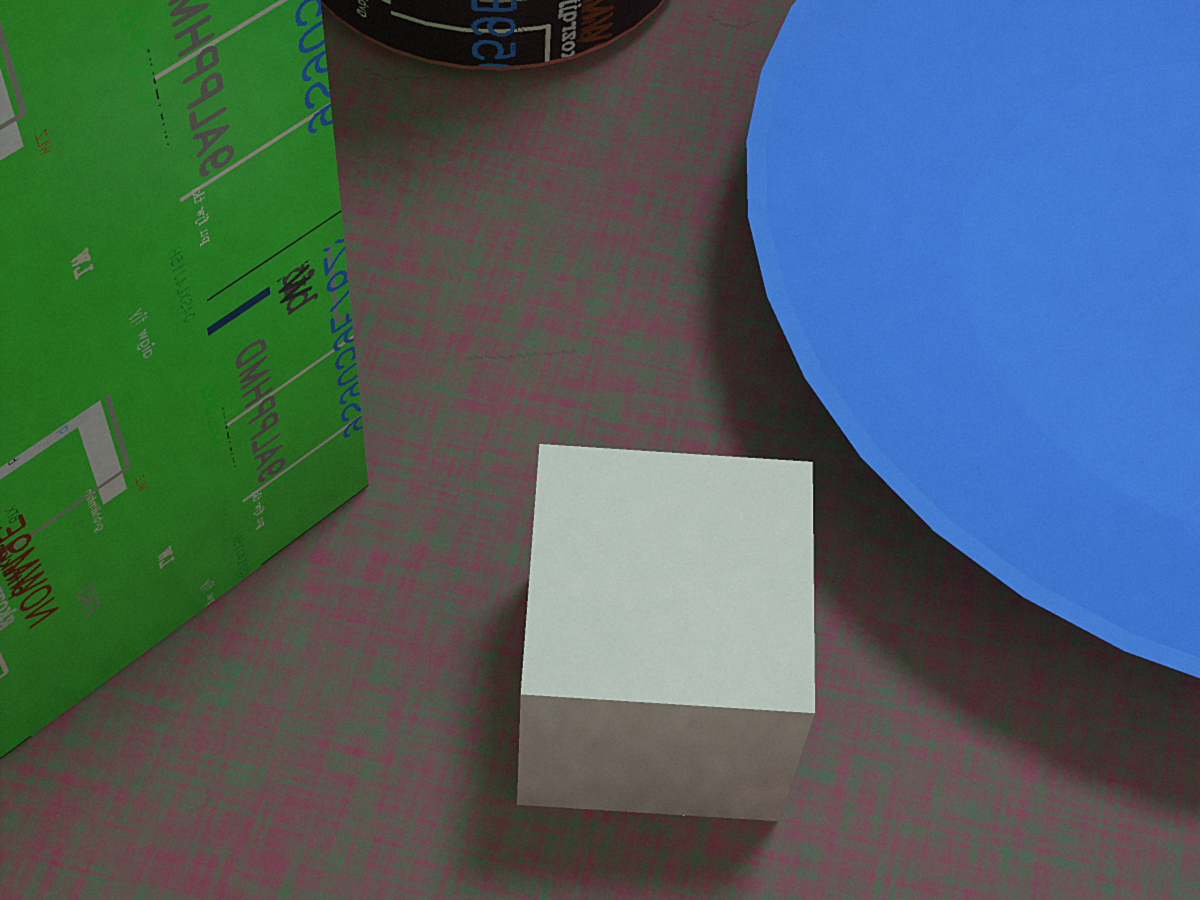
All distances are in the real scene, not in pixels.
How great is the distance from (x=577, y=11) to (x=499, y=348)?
0.204 ft

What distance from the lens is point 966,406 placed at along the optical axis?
0.308 m

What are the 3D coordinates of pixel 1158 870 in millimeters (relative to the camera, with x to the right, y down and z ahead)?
(78, 59, 279)

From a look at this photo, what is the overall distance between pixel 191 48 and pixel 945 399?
14.2cm

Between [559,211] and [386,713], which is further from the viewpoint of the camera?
[559,211]

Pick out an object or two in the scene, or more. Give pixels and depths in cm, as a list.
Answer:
- cube [667, 633]: 25.4 cm

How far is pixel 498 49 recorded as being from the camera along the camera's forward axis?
34.1 centimetres

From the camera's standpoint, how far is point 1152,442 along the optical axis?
31.2 centimetres

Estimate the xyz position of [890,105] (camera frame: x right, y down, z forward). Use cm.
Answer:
(4.9, -5.8, 33.4)

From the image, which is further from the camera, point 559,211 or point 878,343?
point 559,211

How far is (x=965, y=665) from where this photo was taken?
29.5 cm

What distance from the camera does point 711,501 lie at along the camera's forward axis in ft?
0.867

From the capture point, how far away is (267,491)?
0.283 meters

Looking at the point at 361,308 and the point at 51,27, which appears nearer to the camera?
the point at 51,27

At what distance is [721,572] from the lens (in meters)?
0.259

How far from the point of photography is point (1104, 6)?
13.94 inches

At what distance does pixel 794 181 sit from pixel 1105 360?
0.058 metres

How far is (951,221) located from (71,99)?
6.84 inches
